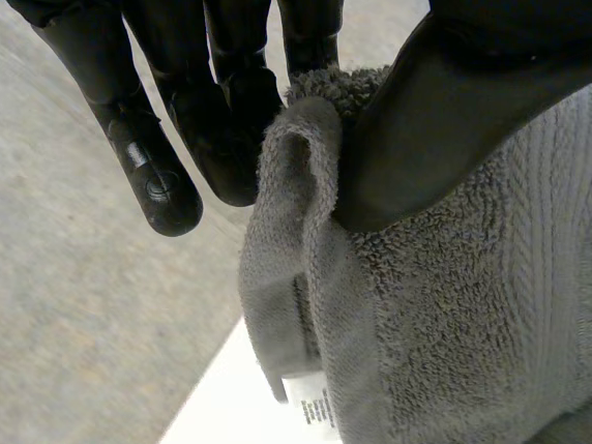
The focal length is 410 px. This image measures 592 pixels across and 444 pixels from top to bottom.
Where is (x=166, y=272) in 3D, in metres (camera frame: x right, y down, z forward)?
(-0.214, 0.084, 0.665)

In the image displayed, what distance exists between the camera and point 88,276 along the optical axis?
618mm

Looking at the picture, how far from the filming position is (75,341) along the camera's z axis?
1.986 feet

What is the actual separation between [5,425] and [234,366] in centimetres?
33.0

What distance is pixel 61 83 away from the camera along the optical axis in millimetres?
622

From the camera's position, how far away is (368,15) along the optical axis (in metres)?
0.86

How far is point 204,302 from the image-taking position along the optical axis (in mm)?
687

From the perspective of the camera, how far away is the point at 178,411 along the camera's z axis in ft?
2.15

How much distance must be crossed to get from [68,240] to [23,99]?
21.8 cm

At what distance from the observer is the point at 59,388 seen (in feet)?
1.95

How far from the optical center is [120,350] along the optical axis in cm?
63.0

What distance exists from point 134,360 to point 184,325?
93mm

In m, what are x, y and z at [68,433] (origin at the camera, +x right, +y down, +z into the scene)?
(-0.340, 0.316, 0.595)

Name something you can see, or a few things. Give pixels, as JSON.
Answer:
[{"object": "towel", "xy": [461, 320]}, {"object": "small white label", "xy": [314, 405]}]

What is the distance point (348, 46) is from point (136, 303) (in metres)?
0.64
